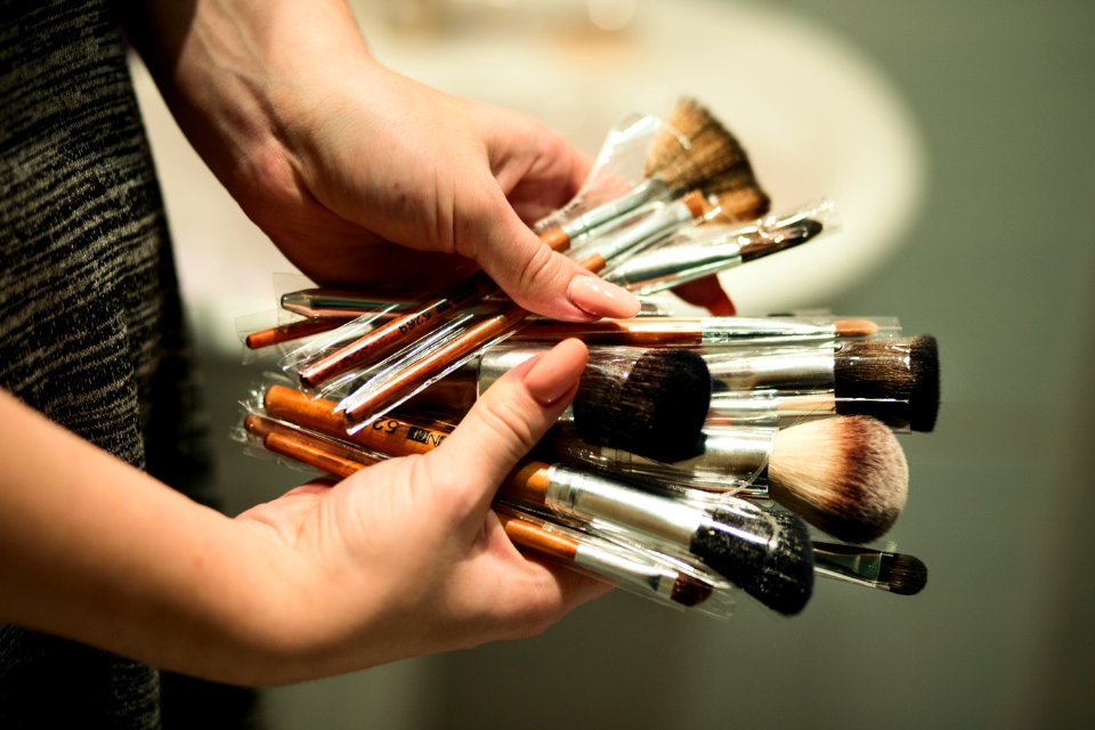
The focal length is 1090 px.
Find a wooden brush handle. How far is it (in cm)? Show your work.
Pixel: (351, 465)
Edge pixels: (244, 424), (575, 552)
Apparent size = sqrt((575 - 244)^2 + (552 - 424)^2) = 355 px
True size: about 11.9 cm
Depth = focal length * true size / apparent size = 1090 * 11.9 / 355 = 36.5 cm
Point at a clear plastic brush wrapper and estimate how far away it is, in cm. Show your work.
Pixel: (517, 521)
Edge pixels: (243, 419), (732, 603)
Apparent size = sqrt((732 - 243)^2 + (603 - 419)^2) = 522 px
True size: about 16.2 cm
Depth = focal length * true size / apparent size = 1090 * 16.2 / 522 = 33.8 cm
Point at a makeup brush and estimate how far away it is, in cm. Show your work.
Pixel: (667, 521)
Edge pixels: (266, 398), (809, 572)
Apparent size = sqrt((809 - 266)^2 + (572 - 398)^2) = 570 px
True size: about 16.9 cm
Depth = focal length * true size / apparent size = 1090 * 16.9 / 570 = 32.3 cm
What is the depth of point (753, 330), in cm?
36.3
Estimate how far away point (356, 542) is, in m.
0.30
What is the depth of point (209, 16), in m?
0.40
